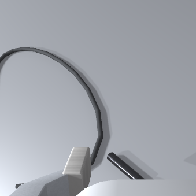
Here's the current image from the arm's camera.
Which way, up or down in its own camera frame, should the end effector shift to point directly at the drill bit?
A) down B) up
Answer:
A) down
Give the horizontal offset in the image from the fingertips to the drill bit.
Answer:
Left by 0.018 meters
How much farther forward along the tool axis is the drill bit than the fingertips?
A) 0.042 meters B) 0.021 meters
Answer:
B) 0.021 meters
